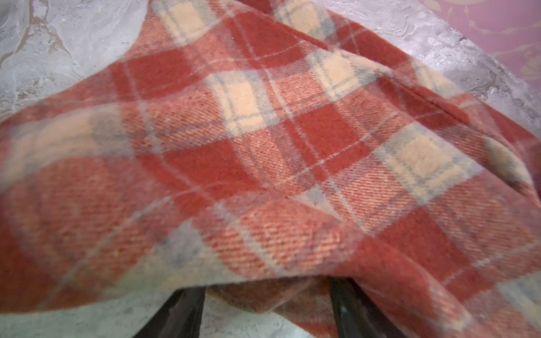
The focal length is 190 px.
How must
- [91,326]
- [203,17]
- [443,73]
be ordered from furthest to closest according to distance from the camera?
[443,73] > [203,17] > [91,326]

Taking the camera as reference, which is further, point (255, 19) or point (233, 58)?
point (255, 19)

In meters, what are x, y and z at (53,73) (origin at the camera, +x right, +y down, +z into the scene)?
(-0.172, -0.069, 0.151)

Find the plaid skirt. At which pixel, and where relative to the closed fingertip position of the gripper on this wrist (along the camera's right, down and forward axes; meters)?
[263,146], offset (-0.003, -0.063, 0.032)

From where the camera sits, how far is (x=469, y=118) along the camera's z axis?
0.14 metres

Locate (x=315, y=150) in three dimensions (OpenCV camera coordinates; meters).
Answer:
(0.033, -0.010, 0.133)

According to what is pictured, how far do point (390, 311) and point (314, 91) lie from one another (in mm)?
134

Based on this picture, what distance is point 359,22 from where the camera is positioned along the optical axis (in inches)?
8.24

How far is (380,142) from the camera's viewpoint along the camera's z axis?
0.14 metres

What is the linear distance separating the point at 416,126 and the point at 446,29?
0.18m

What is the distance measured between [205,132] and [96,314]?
118 millimetres

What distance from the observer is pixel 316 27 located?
0.18m

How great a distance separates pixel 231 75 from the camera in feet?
0.46

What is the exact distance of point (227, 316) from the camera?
11.6 centimetres

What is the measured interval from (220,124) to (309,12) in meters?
0.15

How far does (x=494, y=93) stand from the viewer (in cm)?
19.8

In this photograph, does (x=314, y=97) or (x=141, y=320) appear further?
(x=314, y=97)

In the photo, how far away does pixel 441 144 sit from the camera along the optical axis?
0.432 ft
